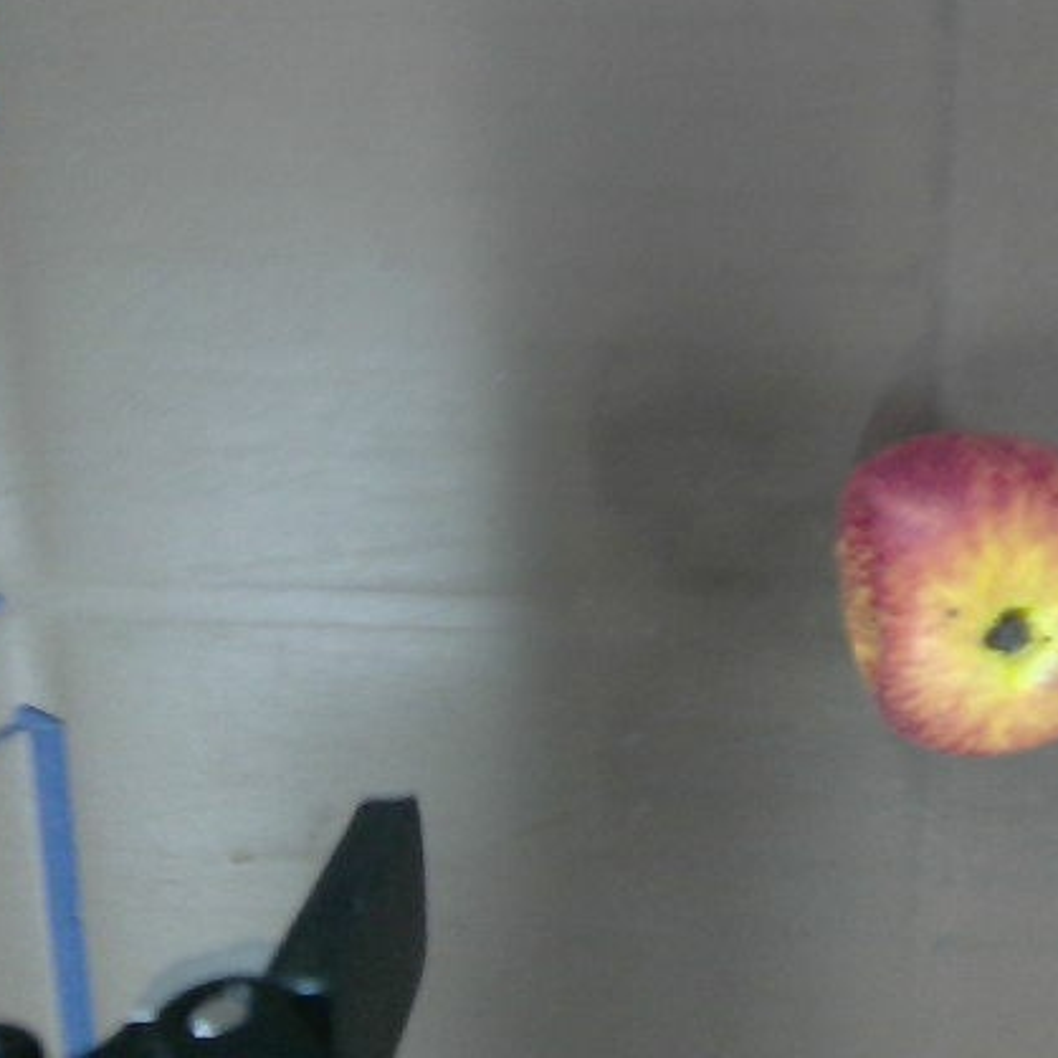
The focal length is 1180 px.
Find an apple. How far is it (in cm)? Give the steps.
Position in the image: (988, 565)
Edges: (967, 433), (1015, 751)
Size in the image = √((1015 − 967)² + (751 − 433)²) = 322 px
Physical size ≈ 6.8 cm
Distance from the camera = focal length × physical size / size in the image = 1180 × 6.8 / 322 = 24.9 cm
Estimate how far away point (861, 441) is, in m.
0.29
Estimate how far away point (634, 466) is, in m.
0.30
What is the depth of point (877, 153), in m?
0.28
